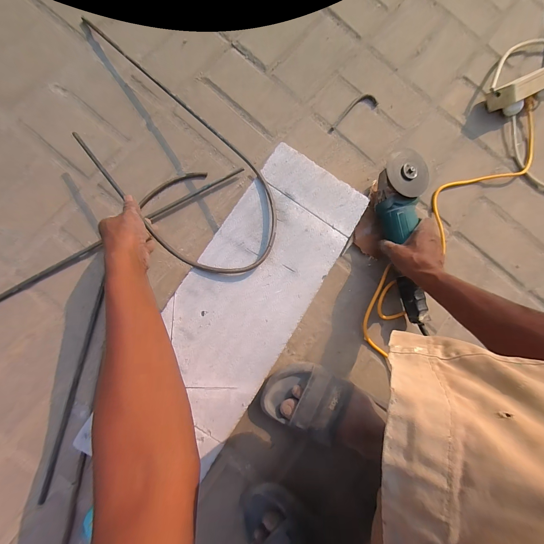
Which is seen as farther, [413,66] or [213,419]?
[413,66]

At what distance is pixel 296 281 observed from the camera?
42.8cm

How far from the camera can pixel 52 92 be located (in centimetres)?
46.2

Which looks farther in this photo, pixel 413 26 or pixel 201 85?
pixel 413 26

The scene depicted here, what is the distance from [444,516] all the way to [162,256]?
1.589ft

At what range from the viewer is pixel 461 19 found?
0.568 m

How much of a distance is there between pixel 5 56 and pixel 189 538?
78.3cm

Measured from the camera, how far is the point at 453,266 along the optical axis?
0.518 m

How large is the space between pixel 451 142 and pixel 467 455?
0.657 m

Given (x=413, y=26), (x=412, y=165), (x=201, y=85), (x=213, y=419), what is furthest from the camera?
(x=413, y=26)

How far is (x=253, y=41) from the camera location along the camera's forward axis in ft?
1.691

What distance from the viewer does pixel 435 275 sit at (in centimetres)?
38.3

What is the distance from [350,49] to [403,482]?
73.7cm

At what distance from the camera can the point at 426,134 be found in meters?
0.542

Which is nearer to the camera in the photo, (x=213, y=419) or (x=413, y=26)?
(x=213, y=419)

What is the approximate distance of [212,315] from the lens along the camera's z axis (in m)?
0.408

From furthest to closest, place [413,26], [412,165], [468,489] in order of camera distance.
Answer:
[413,26]
[412,165]
[468,489]

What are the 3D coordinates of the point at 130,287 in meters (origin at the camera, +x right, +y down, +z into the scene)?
(-0.178, 0.019, 0.307)

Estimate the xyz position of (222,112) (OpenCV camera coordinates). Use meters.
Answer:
(-0.101, -0.327, 0.502)

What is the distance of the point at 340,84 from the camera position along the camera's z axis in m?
0.537

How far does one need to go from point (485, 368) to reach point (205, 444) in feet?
1.280

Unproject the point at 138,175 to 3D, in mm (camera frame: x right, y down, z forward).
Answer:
(-257, -185, 472)

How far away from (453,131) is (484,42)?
0.237 m
